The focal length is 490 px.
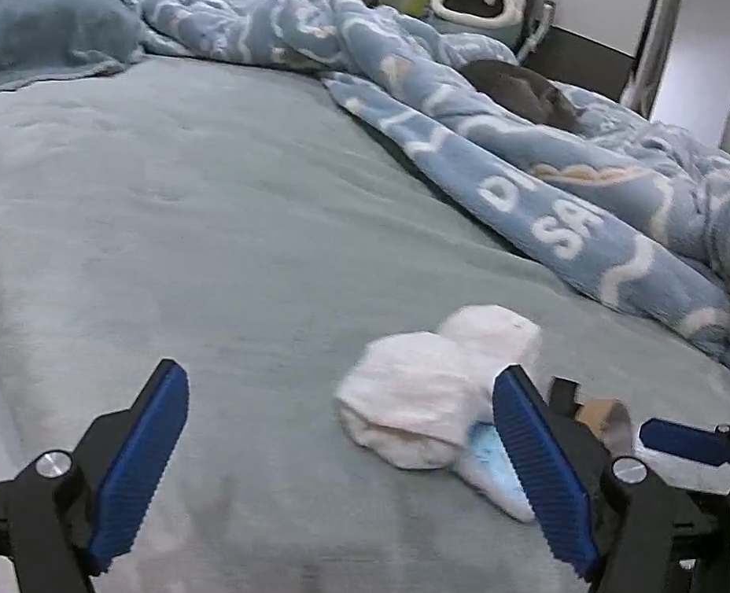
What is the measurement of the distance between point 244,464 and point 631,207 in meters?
0.426

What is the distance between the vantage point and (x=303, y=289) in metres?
0.355

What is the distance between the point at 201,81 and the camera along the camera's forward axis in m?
0.739

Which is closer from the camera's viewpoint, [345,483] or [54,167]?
[345,483]

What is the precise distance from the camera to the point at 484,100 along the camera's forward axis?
0.615m

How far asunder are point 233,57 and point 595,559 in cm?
100.5

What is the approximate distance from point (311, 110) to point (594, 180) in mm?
448

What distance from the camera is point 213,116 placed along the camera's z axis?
60.9cm

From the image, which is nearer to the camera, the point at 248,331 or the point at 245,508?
the point at 245,508

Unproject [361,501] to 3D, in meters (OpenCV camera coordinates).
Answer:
(-0.001, 0.103, 0.228)

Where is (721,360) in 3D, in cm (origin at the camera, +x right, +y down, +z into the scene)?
(35.5, 7.5, 38.3)

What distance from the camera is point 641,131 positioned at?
737 mm

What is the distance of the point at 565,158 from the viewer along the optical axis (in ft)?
1.590

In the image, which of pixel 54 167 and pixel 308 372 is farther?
pixel 54 167

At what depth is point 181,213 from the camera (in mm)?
404

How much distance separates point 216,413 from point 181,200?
242 millimetres

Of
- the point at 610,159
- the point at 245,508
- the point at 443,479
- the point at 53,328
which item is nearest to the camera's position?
the point at 245,508

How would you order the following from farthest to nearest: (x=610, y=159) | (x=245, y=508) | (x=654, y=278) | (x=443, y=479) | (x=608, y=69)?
(x=608, y=69) → (x=610, y=159) → (x=654, y=278) → (x=443, y=479) → (x=245, y=508)

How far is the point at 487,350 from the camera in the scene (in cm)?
26.4

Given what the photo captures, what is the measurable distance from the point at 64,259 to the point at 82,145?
0.221 metres

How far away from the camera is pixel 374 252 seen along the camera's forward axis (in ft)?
1.361

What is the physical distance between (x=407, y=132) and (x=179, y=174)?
0.935ft

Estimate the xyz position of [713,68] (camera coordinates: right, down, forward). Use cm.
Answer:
(176.5, -105.2, 173.6)
